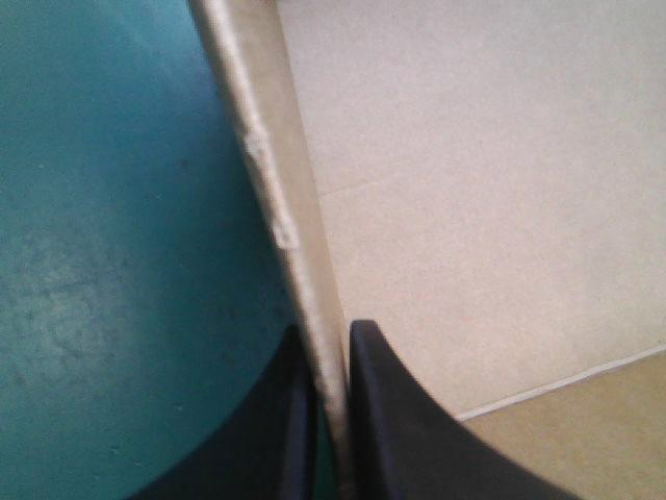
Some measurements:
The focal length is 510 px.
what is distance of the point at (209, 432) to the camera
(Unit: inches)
8.2
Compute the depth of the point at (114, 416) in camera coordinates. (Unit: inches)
8.0
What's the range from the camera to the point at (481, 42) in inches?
7.1
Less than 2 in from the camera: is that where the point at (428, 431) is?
No
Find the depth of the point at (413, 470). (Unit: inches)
2.5
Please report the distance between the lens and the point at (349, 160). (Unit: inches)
7.3
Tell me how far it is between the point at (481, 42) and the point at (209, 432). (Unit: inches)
7.1
